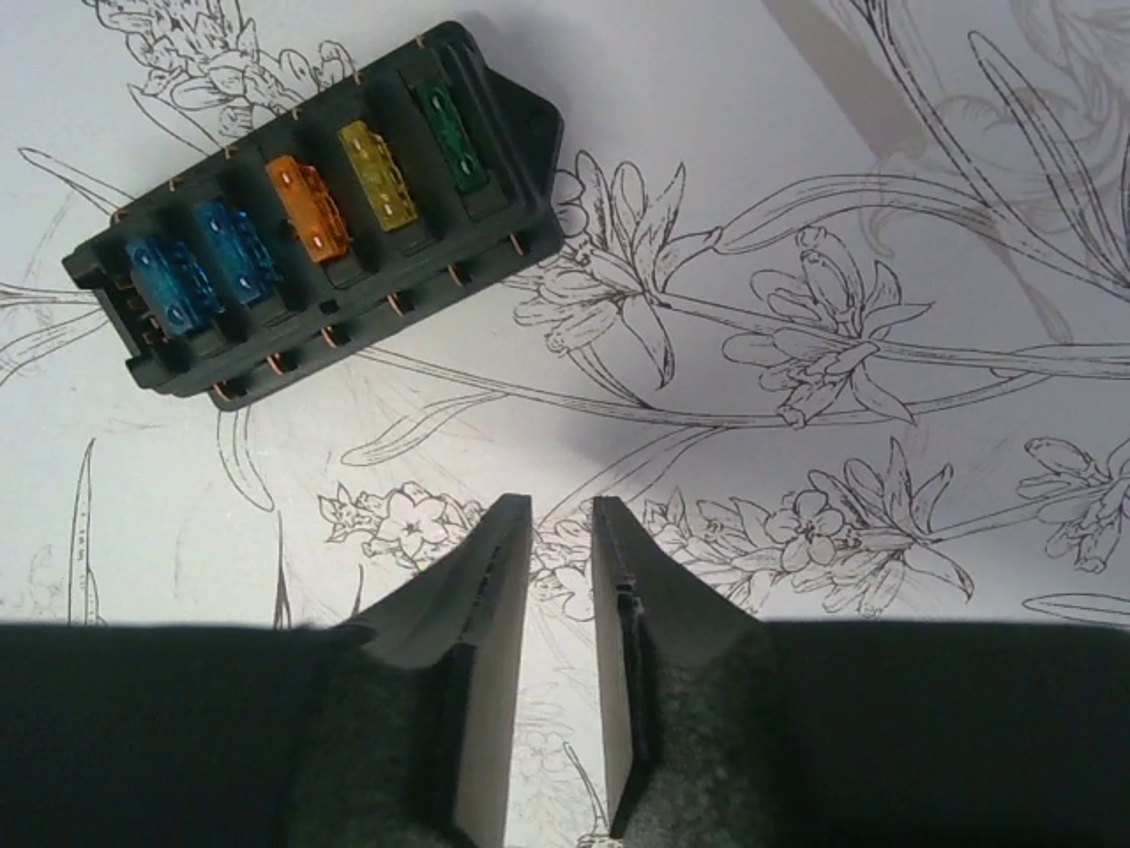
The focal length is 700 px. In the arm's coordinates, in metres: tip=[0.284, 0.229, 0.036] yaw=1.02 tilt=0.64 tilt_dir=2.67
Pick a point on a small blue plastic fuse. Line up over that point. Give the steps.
Small blue plastic fuse: at (237, 246)
Spot straight below the gripper: (555, 473)
Error right in the picture: about -0.056 m
Error up in the picture: about 0.056 m
Picture right, in the arm's axes = (cos(yaw), sin(yaw)) = (cos(1.02), sin(1.02)) = (0.523, 0.852)
Picture up, in the arm's axes = (-sin(yaw), cos(yaw)) = (-0.852, 0.523)
Move = error right * picture right + error up * picture up = -0.056 * (0.523, 0.852) + 0.056 * (-0.852, 0.523) = (-0.077, -0.018) m
Target = tip + move = (0.284, 0.229) + (-0.077, -0.018) = (0.207, 0.211) m
Distance to move = sqrt((-0.077)^2 + (-0.018)^2) = 0.079 m
Already lined up (within 0.02 m)? 0.079 >= 0.02, so no
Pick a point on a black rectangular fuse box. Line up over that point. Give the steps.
Black rectangular fuse box: at (385, 198)
Spot straight below the gripper: (555, 473)
Error right in the picture: about -0.026 m
Error up in the picture: about 0.064 m
Picture right, in the arm's axes = (cos(yaw), sin(yaw)) = (cos(1.02), sin(1.02)) = (0.523, 0.852)
Picture up, in the arm's axes = (-sin(yaw), cos(yaw)) = (-0.852, 0.523)
Move = error right * picture right + error up * picture up = -0.026 * (0.523, 0.852) + 0.064 * (-0.852, 0.523) = (-0.068, 0.011) m
Target = tip + move = (0.284, 0.229) + (-0.068, 0.011) = (0.216, 0.240) m
Distance to move = sqrt((-0.068)^2 + 0.011^2) = 0.069 m
Already lined up (within 0.02 m)? 0.069 >= 0.02, so no
